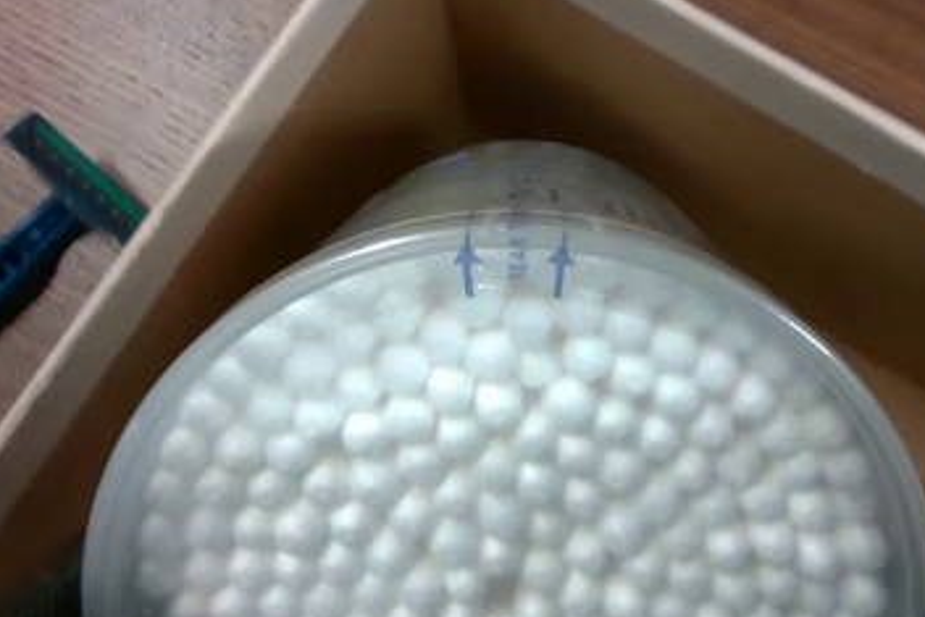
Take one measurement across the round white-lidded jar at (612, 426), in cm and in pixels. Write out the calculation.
Real size: about 6.8 cm
Opposite edges: (126, 428), (888, 426)
Apparent size = sqrt((888 - 126)^2 + (428 - 426)^2) = 762 px
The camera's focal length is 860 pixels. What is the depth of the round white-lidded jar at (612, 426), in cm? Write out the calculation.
Distance from the camera = focal length * real size / apparent size = 860 * 6.8 / 762 = 7.7 cm
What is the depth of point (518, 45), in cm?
15.3
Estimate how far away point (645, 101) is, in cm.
14.5
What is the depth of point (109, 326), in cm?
10.9
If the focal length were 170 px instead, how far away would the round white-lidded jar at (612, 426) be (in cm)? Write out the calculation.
Distance from the camera = focal length * real size / apparent size = 170 * 6.8 / 762 = 1.5 cm
